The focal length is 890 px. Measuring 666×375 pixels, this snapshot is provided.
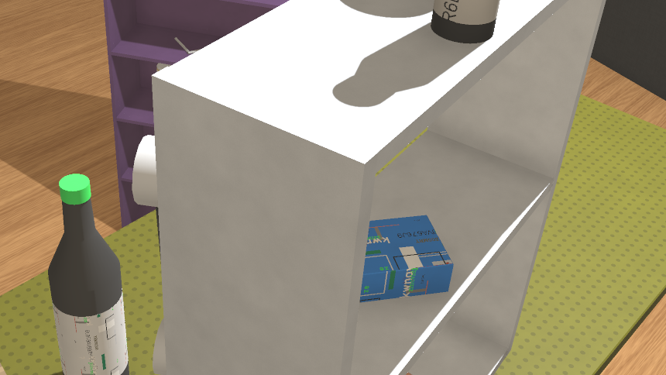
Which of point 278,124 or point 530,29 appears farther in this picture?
point 530,29

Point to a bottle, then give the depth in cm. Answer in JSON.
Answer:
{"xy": [87, 294], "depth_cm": 94.4}

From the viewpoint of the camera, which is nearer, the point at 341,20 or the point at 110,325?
the point at 341,20

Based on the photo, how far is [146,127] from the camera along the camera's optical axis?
2.518 metres

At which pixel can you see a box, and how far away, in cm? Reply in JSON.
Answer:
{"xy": [404, 259], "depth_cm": 81.3}

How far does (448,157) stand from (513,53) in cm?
14.1

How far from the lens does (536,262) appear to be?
1329mm

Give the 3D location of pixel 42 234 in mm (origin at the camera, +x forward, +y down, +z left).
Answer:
(2508, 132, 817)

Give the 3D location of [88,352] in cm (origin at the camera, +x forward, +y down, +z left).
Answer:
(99.4, 18.3, 27.2)

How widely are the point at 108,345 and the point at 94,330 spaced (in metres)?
0.032

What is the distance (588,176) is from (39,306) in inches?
35.88

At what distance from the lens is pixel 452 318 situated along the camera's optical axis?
118.8 cm

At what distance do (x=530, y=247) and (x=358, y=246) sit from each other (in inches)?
21.88

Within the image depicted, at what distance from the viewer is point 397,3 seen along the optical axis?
2.288ft

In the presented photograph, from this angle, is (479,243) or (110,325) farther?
(110,325)

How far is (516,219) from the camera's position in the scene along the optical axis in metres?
0.933

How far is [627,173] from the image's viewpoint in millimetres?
1543

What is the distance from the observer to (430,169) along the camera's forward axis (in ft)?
3.271

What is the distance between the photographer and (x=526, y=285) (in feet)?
3.604
